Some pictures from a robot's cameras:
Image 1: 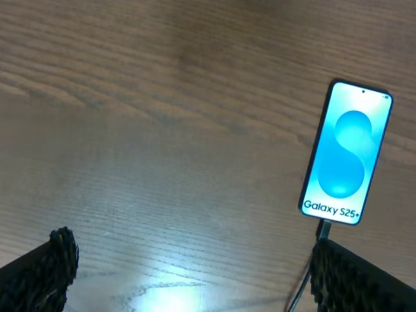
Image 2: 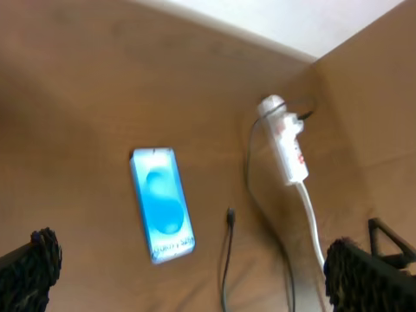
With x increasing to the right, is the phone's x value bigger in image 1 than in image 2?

yes

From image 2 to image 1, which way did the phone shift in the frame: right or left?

right

